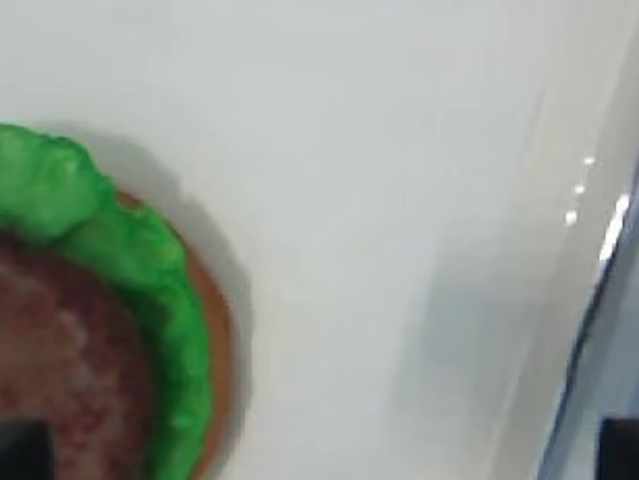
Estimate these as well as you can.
Q: i need the depth for the spot at (480, 389)
Use mm. Answer in JSON.
A: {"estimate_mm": 252}
Q: How far away does the spot at (362, 131) sit from the point where this was shot (mm)? Answer in JSON.
A: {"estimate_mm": 252}
Q: Find the depth of the spot at (357, 119). Use mm. Answer in JSON.
A: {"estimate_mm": 252}
Q: Let me check the distance from the spot at (606, 304) to the spot at (245, 223). Use mm. Answer in JSON.
A: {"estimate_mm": 92}
Q: The spot at (310, 217) from the spot at (272, 225), distance (mm)? Answer in JSON.
A: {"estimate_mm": 10}
Q: Give me the depth of the spot at (310, 217). Use mm. Answer in JSON.
A: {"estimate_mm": 257}
Q: What's the 3D distance the spot at (362, 131) to the spot at (357, 119) (mm)? Answer in JSON.
A: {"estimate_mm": 3}
